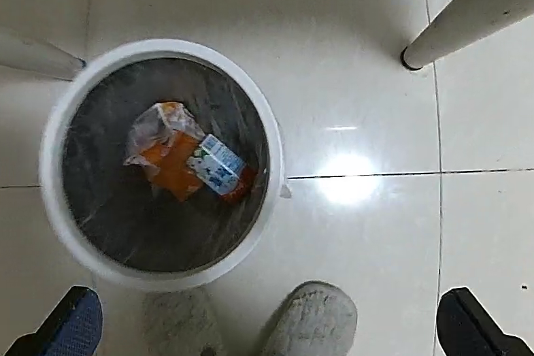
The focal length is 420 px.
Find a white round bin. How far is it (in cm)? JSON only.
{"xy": [114, 86], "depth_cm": 43.8}
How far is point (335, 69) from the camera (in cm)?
64.3
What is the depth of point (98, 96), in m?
0.429
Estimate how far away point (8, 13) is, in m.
0.650
